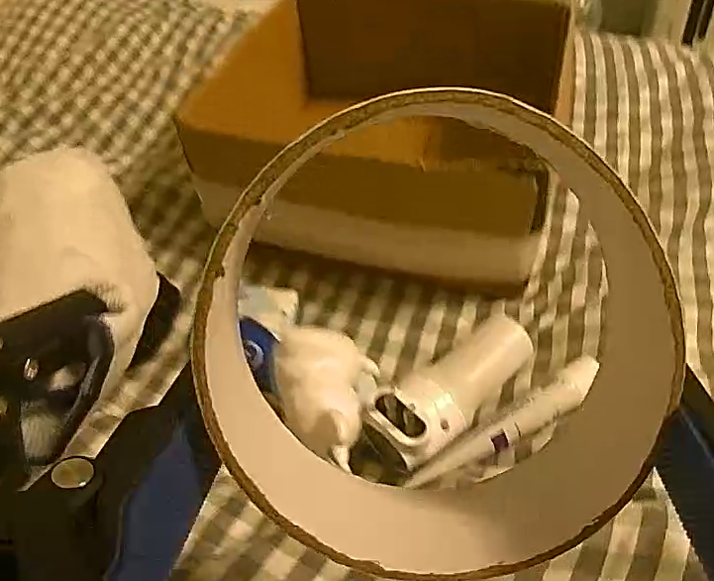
I'd like the distance from the camera to the spot at (x=122, y=389). Write numbers in words. Answer: Thirty-two centimetres
Tell me by how much the spot at (x=447, y=77) is farther from the camera than the spot at (x=52, y=352). Write numbers in words. Answer: Twenty-nine centimetres
Please determine whether the spot at (x=532, y=577) is closer to the camera than the spot at (x=212, y=407). Write 1 for yes and 0 for no. Answer: 0
depth of the spot at (x=520, y=419)
Write numbers in words. Answer: Twenty-seven centimetres
Is the separation between the spot at (x=88, y=350) and the camera under 7.2 centimetres? Write 1 for yes and 0 for no. Answer: 0
What's the straight distance from the spot at (x=212, y=407) over to the spot at (x=52, y=352)? Write numbers in words. Answer: Nine centimetres
